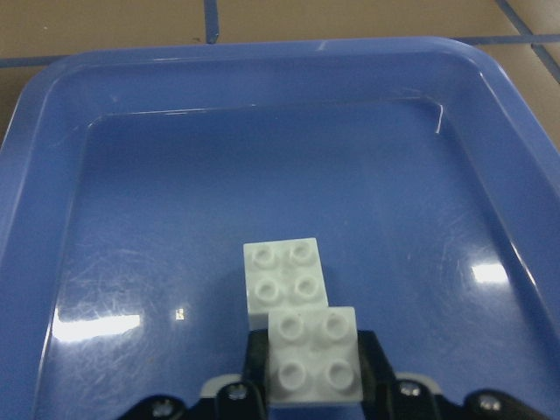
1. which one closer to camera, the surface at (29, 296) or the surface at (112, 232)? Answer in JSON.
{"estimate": "surface at (29, 296)"}
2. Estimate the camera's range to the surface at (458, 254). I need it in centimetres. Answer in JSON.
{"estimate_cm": 19.9}
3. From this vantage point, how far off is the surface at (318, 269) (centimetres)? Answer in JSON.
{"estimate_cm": 17.0}
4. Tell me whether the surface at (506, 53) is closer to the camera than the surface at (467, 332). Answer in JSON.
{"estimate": false}
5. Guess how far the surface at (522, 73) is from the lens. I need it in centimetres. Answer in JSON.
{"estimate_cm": 28.6}
